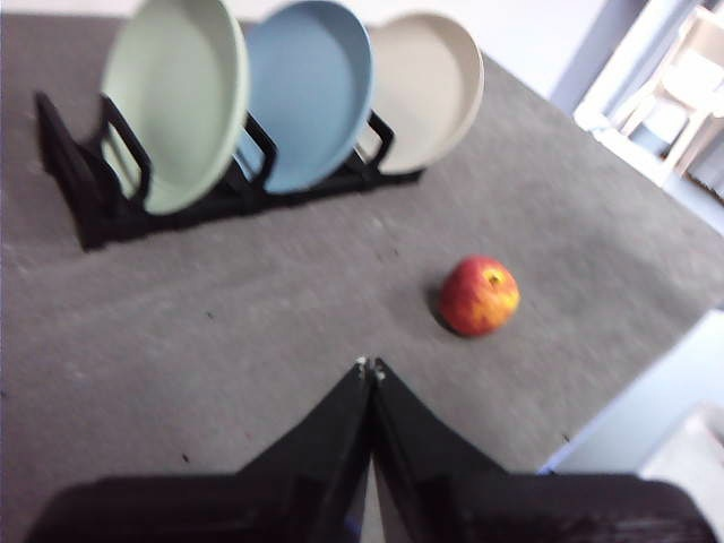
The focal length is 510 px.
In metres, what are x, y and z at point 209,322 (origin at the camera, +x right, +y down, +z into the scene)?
(-0.132, 0.042, 0.422)

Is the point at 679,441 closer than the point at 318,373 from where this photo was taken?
No

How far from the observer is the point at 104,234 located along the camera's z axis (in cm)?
44.0

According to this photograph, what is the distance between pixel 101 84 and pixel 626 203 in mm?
756

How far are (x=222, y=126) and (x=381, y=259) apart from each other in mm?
209

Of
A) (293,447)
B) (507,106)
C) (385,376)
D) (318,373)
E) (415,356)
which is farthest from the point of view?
(507,106)

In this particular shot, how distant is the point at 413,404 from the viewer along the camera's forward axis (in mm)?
104

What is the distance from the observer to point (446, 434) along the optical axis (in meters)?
0.09

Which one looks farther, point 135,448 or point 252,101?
point 252,101

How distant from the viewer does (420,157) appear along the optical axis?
59.9 cm

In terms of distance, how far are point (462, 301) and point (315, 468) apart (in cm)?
40.7

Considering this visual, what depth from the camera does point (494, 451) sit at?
0.42 m

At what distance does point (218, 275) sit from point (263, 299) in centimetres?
4.5

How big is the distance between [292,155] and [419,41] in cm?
24.5

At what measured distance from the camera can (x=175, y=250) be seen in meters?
0.47

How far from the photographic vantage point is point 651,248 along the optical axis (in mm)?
743

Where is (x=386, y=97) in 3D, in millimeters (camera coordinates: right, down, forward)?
(20, -217, 641)

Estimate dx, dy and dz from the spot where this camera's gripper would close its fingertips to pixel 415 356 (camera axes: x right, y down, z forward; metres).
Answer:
(0.041, 0.050, 0.332)

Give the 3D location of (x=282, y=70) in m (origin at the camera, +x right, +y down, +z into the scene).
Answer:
(-0.094, -0.215, 0.549)

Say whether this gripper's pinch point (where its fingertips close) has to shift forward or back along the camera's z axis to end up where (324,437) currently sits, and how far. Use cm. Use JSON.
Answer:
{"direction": "back", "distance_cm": 4.2}

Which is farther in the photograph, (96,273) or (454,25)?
(454,25)

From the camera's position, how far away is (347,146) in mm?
475

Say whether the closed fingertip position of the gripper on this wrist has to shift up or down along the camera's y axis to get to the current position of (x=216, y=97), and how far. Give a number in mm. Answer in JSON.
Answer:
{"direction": "up", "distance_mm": 173}

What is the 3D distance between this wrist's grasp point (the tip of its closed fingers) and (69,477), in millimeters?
281

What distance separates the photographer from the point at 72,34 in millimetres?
653

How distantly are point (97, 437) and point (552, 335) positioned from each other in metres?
0.43

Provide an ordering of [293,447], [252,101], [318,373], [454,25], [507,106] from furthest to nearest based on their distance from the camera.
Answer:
1. [507,106]
2. [454,25]
3. [252,101]
4. [318,373]
5. [293,447]
